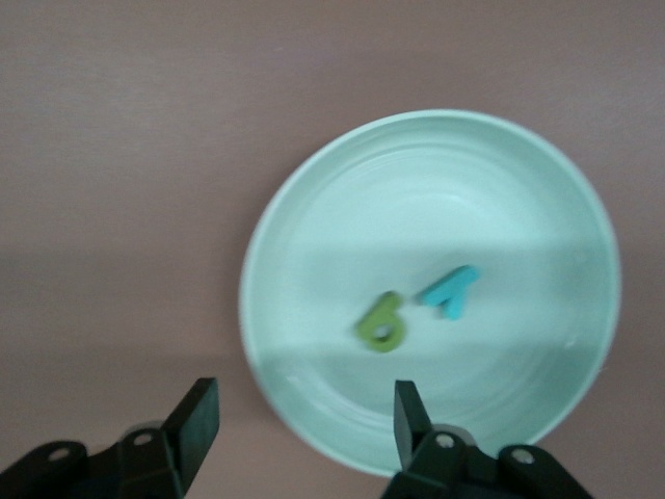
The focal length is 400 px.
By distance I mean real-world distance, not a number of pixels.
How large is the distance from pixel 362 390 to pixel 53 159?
21.5 cm

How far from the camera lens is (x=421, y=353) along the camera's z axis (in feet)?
0.77

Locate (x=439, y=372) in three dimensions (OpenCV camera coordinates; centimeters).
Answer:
(6.2, 7.2, 23.8)

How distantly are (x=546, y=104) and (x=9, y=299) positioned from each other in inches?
12.65

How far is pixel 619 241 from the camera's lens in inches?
9.22

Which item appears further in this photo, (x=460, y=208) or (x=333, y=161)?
(x=460, y=208)

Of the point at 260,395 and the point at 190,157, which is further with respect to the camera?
the point at 260,395

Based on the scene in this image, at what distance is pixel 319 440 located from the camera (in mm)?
218

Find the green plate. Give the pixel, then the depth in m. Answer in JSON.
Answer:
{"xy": [312, 239], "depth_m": 0.219}

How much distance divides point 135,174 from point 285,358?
130 millimetres

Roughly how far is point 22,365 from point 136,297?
0.08 meters

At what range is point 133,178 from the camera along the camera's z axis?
0.22 m

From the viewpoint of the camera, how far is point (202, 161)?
0.22 metres

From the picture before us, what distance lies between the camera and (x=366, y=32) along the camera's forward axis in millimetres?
212

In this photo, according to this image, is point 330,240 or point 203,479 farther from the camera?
point 203,479

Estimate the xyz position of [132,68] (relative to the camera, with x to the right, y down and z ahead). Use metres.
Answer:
(-0.107, -0.097, 0.211)

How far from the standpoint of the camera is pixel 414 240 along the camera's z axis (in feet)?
0.74

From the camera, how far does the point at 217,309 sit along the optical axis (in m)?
0.23
